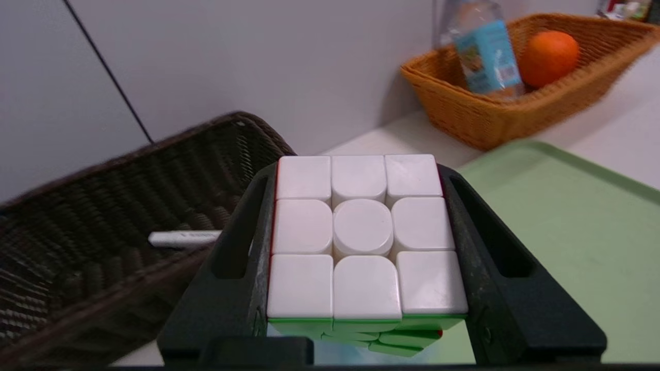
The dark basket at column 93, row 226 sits 36.1 cm from the camera.
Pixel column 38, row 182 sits 33.6 cm from the camera.
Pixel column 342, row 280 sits 8.7 cm from the camera.
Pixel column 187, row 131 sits 37.6 cm from the camera.
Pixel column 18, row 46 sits 27.6 cm from the camera.
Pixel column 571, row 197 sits 33.1 cm from the camera.
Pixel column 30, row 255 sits 33.1 cm from the camera.
